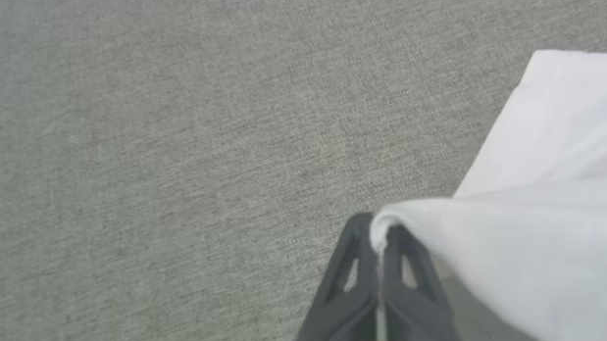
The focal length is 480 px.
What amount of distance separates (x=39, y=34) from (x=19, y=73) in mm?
24

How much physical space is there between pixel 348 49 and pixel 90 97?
107 millimetres

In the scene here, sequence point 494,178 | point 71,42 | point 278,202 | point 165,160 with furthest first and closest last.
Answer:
point 71,42 > point 165,160 > point 278,202 > point 494,178

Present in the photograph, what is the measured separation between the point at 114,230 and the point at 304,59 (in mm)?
94

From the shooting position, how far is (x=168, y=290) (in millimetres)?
164

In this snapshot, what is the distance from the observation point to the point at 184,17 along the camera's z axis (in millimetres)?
230

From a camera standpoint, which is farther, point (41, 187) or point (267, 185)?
point (41, 187)

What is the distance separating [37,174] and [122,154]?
0.111 feet

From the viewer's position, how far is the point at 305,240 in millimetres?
160

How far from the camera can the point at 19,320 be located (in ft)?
0.571

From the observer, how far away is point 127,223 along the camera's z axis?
18.0cm

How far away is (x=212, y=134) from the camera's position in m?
0.190

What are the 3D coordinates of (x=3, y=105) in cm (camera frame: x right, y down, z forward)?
(-12.4, -2.7, 22.9)

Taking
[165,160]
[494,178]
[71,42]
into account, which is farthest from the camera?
[71,42]

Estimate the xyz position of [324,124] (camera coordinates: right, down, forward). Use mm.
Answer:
(8, -17, 180)

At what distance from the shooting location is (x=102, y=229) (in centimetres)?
18.2

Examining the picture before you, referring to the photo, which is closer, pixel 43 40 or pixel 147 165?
pixel 147 165

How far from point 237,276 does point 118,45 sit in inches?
4.99

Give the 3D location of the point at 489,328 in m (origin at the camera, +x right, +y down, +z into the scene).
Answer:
(0.055, 0.047, 0.134)

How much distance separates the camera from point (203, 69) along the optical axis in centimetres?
20.9

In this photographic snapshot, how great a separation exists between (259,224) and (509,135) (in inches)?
3.51

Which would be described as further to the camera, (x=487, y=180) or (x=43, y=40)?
(x=43, y=40)

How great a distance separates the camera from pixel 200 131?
7.57 inches
